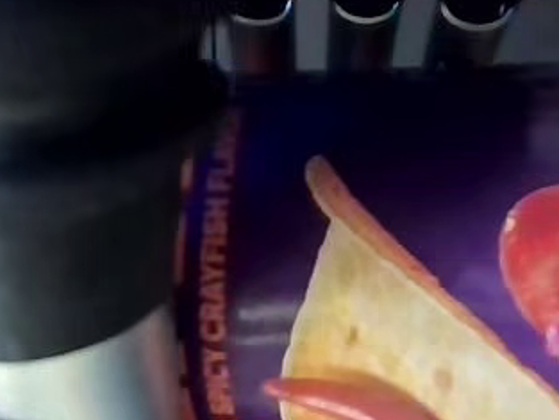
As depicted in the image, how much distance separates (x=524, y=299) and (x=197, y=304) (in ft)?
0.152

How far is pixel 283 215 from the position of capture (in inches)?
3.15

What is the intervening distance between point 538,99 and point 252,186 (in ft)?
0.149

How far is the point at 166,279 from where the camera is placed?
0.067 m

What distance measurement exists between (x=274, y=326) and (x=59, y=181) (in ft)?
0.131

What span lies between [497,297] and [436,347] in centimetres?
1.1

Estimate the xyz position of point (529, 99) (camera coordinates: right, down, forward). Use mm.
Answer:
(38, -17, 83)

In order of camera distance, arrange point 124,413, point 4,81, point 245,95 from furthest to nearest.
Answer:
point 245,95 > point 124,413 > point 4,81

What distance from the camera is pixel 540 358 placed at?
0.075 metres

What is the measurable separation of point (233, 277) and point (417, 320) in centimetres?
2.7

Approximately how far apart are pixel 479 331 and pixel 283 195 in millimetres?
34

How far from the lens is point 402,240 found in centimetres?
7.8

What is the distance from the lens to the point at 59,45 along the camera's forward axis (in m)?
0.045

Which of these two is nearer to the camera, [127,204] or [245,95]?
[127,204]

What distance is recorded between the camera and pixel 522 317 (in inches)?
2.94

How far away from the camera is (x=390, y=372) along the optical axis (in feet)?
0.253

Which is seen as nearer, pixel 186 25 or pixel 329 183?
pixel 186 25

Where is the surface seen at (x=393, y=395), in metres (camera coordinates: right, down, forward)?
(0.017, 0.027, 0.077)

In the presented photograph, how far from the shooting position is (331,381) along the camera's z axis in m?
0.078

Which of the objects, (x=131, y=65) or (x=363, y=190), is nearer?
(x=131, y=65)

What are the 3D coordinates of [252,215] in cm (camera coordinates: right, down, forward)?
(-0.4, 0.1, 8.0)

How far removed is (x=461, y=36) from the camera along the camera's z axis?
109mm

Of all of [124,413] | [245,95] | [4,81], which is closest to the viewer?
[4,81]
